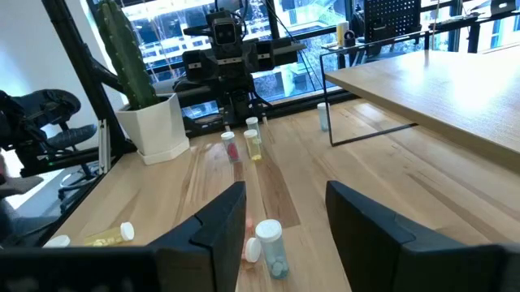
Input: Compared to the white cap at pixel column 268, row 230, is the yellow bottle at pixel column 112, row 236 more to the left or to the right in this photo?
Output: left
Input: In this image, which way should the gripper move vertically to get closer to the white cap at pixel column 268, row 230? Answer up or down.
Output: down
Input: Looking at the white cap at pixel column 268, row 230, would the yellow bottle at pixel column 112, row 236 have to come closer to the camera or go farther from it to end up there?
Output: closer
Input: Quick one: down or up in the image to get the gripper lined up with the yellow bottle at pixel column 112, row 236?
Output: down
